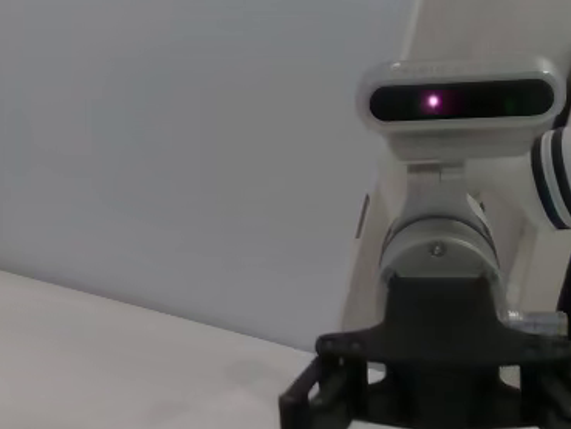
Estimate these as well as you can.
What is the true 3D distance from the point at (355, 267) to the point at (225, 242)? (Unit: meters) 0.12
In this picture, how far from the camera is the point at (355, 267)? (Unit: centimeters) 83
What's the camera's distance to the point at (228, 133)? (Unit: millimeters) 816
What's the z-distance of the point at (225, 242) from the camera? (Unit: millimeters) 835
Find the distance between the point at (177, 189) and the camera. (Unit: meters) 0.83
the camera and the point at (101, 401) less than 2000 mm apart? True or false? True
